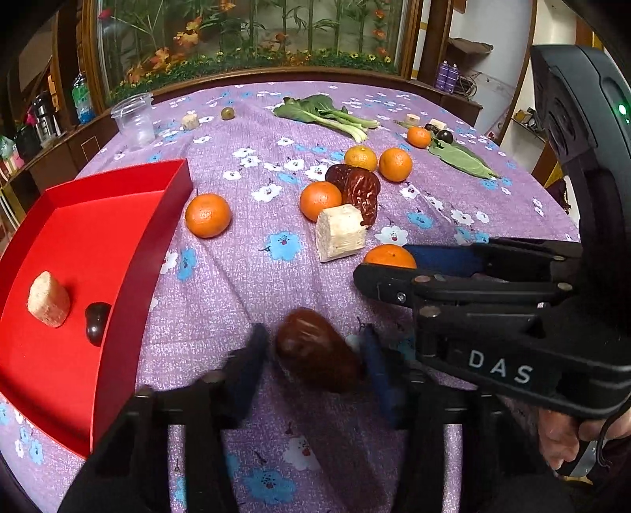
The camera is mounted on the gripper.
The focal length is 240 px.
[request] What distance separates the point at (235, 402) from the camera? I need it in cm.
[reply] 6.5
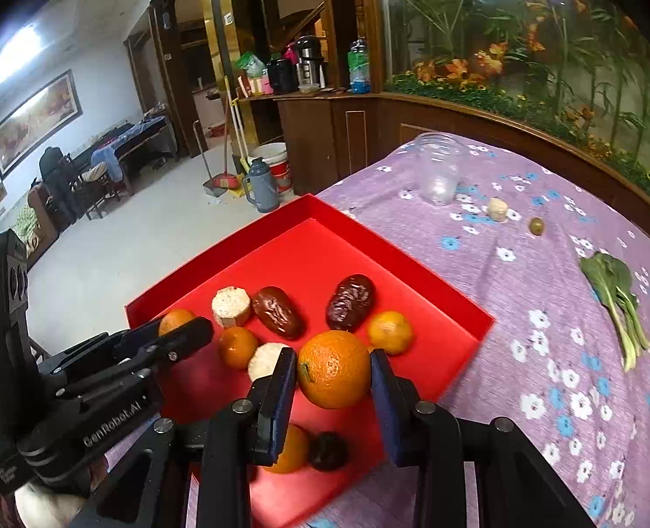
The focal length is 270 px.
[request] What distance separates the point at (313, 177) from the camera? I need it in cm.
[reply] 167.8
